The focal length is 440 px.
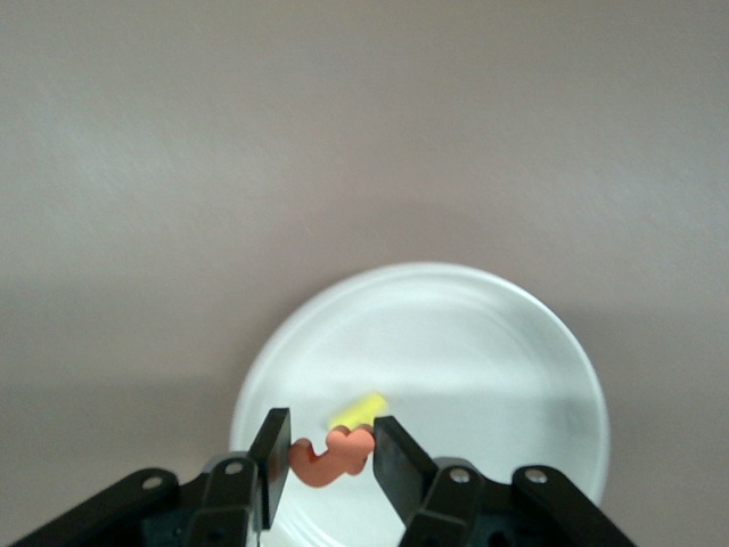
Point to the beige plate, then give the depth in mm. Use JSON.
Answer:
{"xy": [513, 343], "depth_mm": 243}

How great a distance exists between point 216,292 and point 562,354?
191mm

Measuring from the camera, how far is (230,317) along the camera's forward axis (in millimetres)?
243

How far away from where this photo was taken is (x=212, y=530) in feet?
0.291

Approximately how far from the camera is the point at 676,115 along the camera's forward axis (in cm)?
25.3

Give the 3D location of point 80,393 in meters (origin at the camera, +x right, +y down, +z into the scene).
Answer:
(-0.158, 0.065, 0.240)

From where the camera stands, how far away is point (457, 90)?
9.60 inches

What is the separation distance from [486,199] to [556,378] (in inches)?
4.20

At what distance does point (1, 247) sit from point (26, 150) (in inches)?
2.09

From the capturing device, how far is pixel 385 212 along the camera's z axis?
0.805 ft

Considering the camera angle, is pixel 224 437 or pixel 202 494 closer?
pixel 202 494

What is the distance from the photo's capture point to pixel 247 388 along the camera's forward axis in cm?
22.2

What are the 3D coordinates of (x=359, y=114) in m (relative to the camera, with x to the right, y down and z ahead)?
(-0.004, -0.088, 0.241)

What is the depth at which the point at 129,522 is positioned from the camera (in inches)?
3.82

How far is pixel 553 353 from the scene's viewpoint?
0.239m

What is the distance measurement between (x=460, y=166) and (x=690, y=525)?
26.3 centimetres

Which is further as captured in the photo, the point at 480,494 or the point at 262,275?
the point at 262,275

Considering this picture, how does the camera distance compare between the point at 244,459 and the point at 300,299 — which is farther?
the point at 300,299
